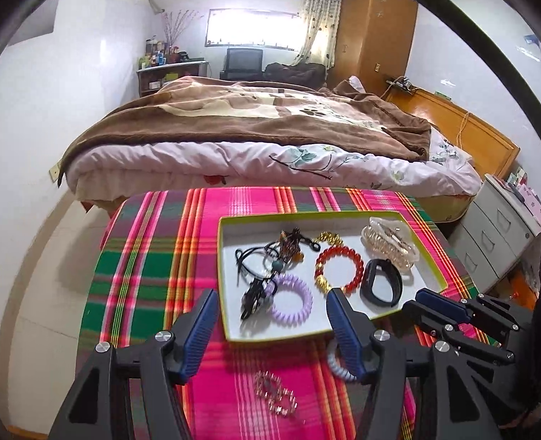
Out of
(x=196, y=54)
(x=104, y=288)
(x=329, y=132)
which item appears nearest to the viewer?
(x=104, y=288)

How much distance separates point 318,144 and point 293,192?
38.0cm

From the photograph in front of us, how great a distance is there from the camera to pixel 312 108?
3.626 feet

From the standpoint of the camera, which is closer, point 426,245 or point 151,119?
point 426,245

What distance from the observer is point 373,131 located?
99.4 cm

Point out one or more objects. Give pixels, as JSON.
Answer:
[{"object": "blown-out window", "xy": [253, 29]}]

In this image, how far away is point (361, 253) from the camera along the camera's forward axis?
0.921 feet

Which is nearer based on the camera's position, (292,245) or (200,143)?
(292,245)

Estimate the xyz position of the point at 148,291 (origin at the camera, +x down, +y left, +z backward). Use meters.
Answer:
(0.076, 0.135, -0.207)

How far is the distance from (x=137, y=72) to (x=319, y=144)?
7.460 feet

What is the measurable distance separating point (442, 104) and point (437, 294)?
6.076 ft

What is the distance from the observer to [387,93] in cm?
170.7

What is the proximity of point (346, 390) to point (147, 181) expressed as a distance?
2.161 feet

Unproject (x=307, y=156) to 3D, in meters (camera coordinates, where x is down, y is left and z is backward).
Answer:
(-0.186, -0.108, -0.621)

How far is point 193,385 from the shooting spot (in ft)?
0.472

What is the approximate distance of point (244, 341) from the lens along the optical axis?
0.510 feet

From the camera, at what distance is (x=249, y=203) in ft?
1.106

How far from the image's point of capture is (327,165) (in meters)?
0.619
